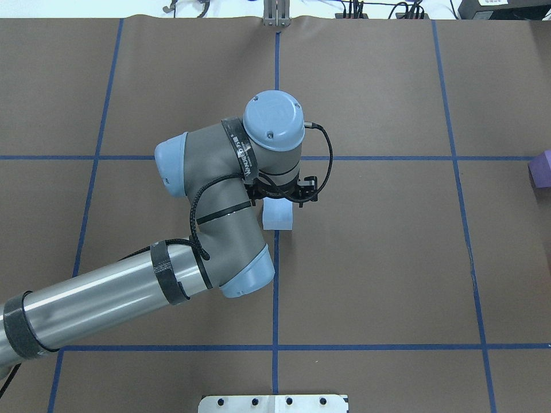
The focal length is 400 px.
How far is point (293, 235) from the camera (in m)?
0.831
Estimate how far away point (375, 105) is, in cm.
95.0
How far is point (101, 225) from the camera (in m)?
0.835
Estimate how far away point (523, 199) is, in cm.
86.8
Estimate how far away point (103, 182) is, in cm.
86.8
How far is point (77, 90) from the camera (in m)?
0.951
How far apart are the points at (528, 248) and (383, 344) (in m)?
0.368
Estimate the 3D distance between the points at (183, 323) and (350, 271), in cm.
34.4
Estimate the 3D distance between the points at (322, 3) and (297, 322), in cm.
94.0
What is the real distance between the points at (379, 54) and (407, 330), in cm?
66.1
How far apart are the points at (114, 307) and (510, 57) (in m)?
1.056
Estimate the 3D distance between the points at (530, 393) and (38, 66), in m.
1.278
